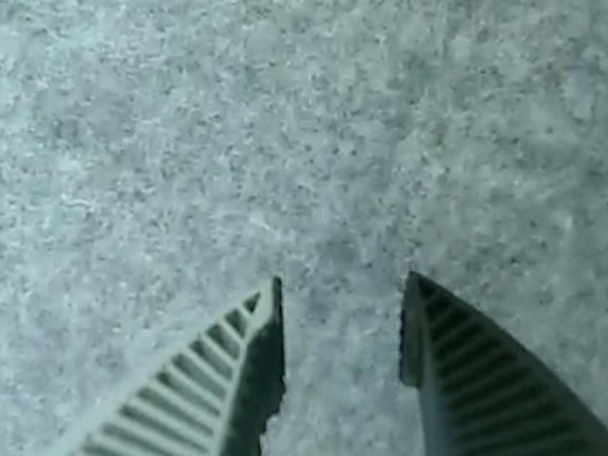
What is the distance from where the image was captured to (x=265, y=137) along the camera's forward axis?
0.156 meters

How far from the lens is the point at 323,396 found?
0.156 m

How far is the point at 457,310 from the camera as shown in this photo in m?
0.123

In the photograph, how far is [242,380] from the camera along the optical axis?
0.344 feet

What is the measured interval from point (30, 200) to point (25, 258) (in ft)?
0.040

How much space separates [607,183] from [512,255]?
24 millimetres

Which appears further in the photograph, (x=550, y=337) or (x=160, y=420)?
(x=550, y=337)

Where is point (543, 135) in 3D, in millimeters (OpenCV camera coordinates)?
(49, -19, 151)

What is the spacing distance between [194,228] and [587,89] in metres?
0.086

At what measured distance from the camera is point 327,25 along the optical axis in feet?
0.506

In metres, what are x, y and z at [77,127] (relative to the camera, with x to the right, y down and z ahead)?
(-0.047, -0.021, 0.159)

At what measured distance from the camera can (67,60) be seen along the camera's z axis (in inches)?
6.27

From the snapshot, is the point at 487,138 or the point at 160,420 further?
the point at 487,138

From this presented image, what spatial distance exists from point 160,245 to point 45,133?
0.034m

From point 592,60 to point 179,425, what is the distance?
108 millimetres

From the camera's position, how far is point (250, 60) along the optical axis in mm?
156

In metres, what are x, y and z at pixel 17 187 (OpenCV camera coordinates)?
(-0.060, -0.009, 0.161)

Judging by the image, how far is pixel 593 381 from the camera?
15.1 centimetres

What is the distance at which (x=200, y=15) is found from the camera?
0.157 metres

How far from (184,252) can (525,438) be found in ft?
0.278
